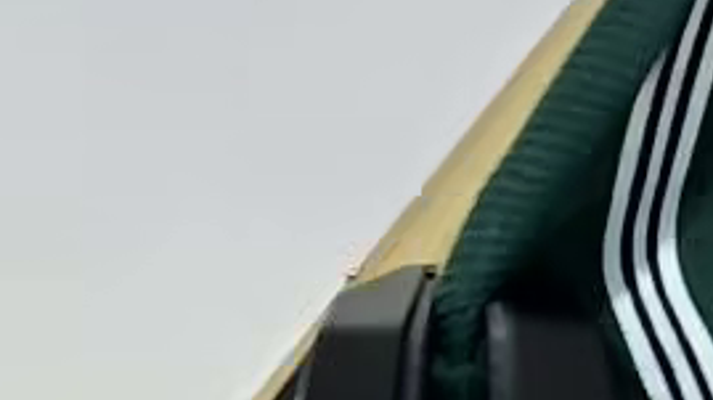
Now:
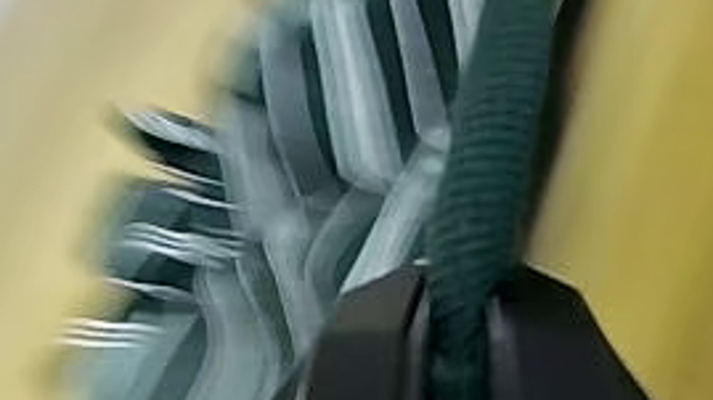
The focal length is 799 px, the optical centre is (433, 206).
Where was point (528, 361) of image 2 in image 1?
on the gripper
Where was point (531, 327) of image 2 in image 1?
on the gripper
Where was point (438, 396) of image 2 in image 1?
on the gripper
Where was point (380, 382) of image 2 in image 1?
on the gripper
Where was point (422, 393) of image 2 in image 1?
on the gripper
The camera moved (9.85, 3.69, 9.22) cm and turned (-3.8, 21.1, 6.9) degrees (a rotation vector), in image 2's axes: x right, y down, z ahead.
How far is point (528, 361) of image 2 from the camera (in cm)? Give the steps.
Same point in image 1: it moves with the camera, so can't triangulate
Depth by eye ≈ 7.0 cm
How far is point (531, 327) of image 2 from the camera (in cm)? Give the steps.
Same point in image 1: it moves with the camera, so can't triangulate
Depth by eye ≈ 7.4 cm
